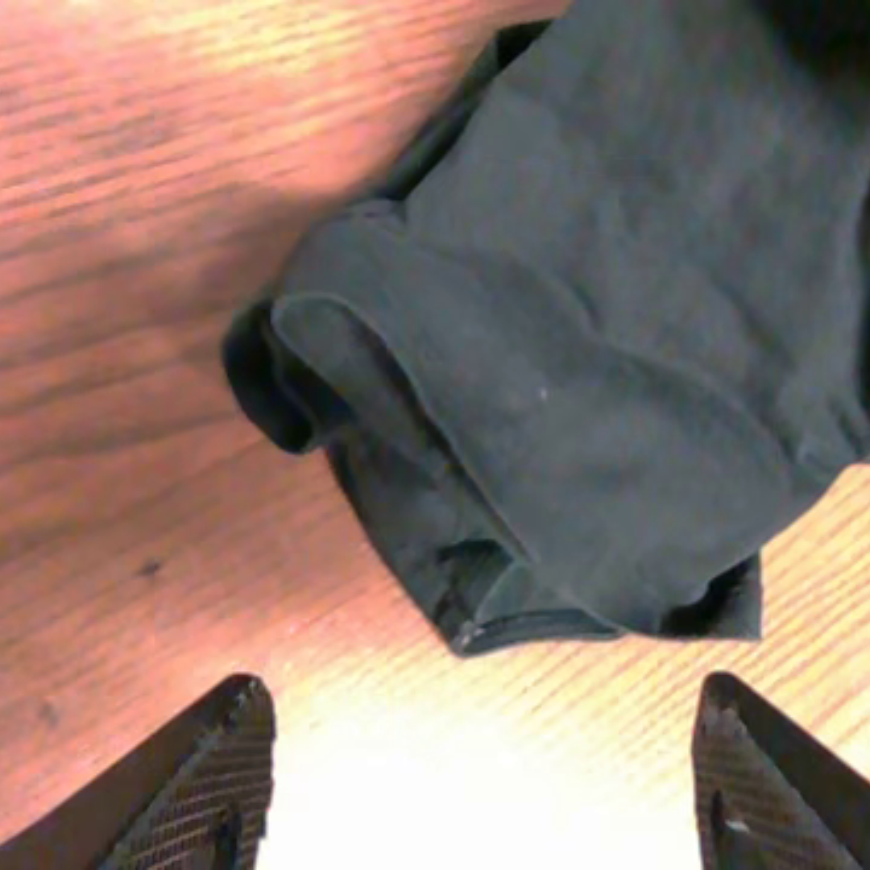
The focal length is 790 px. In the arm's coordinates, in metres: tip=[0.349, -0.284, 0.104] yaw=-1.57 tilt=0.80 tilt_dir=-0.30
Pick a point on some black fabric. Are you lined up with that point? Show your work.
Black fabric: at (714, 250)
Spot straight below the gripper: (335, 695)
Offset right in the picture ~ 0.091 m
Offset up in the picture ~ 0.118 m
Picture right, in the arm's axes = (cos(yaw), sin(yaw)) = (cos(-1.57), sin(-1.57)) = (0.001, -1.000)
Picture up, in the arm's axes = (-sin(yaw), cos(yaw)) = (1.000, 0.001)
Move = offset right * picture right + offset up * picture up = 0.091 * (0.001, -1.000) + 0.118 * (1.000, 0.001) = (0.118, -0.091) m
New position = tip + move = (0.349, -0.284) + (0.118, -0.091) = (0.467, -0.375) m
Distance to move = sqrt(0.118**2 + (-0.091)**2) = 0.149 m
Lined up (within 0.02 m)? 0.149 >= 0.02, so no
